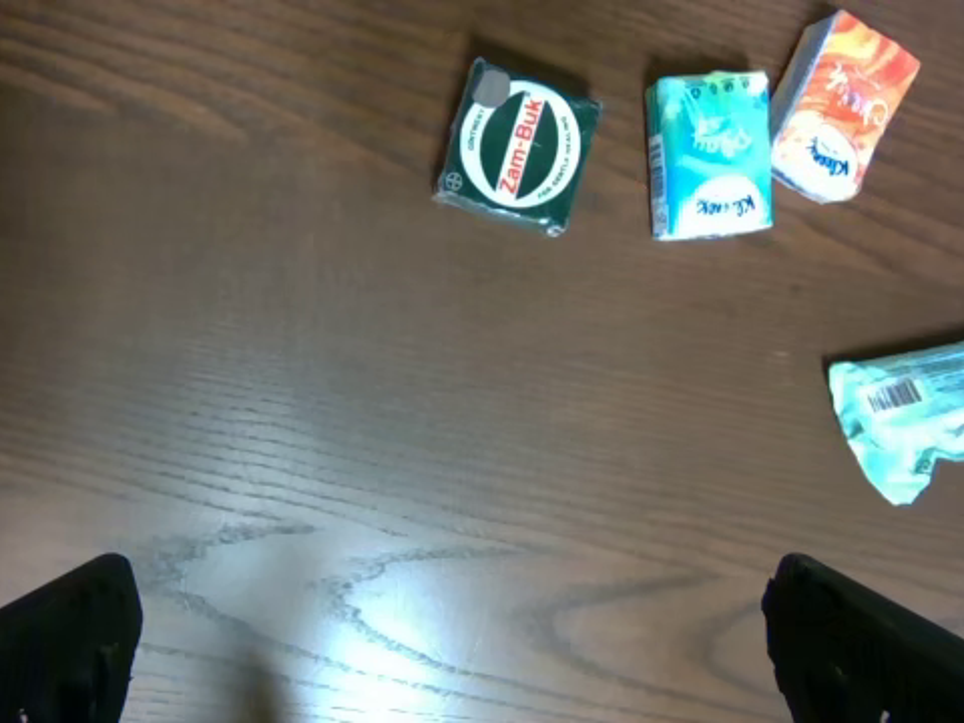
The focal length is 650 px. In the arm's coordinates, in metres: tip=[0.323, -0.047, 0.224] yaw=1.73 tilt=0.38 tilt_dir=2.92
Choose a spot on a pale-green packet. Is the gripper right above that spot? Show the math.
Pale-green packet: pixel (934, 404)
Going straight down, the gripper lands at: (375, 380)
Offset right in the image ≈ 0.301 m
Offset up in the image ≈ -0.013 m
Image right, in the arm's axes = (cos(yaw), sin(yaw)) = (cos(1.73), sin(1.73)) = (-0.159, 0.987)
Image up, in the arm's axes = (-sin(yaw), cos(yaw)) = (-0.987, -0.159)
Move = offset right * image right + offset up * image up = 0.301 * (-0.159, 0.987) + (-0.013) * (-0.987, -0.159) = (-0.035, 0.299) m
New position = tip + move = (0.323, -0.047) + (-0.035, 0.299) = (0.288, 0.252) m
Distance to move = sqrt((-0.035)^2 + 0.299^2) = 0.301 m
Lined up (within 0.02 m)? 0.301 >= 0.02, so no
